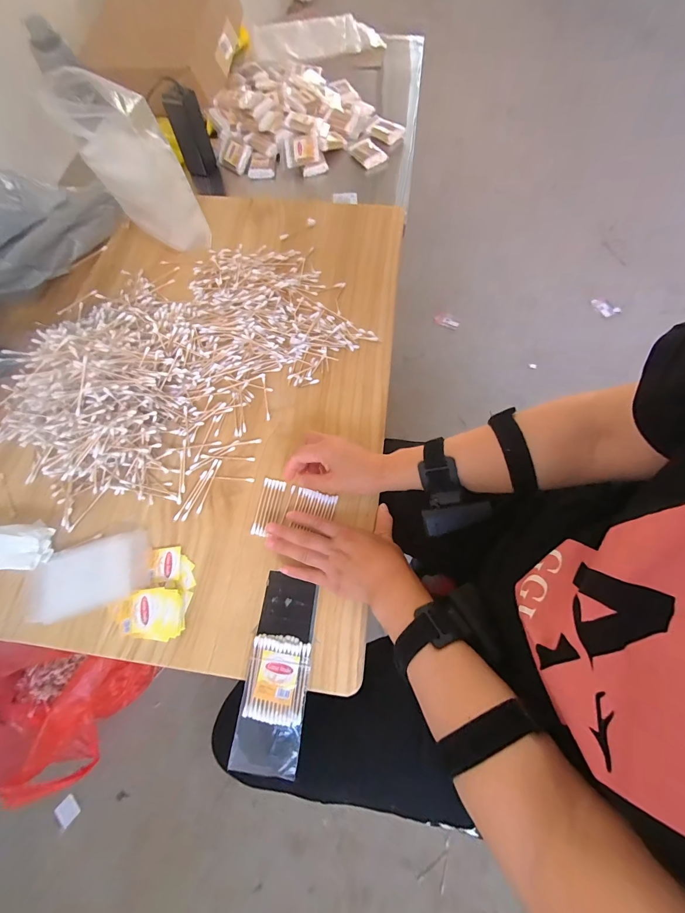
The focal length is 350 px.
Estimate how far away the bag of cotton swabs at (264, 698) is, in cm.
34.8
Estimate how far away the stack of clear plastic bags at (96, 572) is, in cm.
40.0
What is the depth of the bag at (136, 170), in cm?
52.6
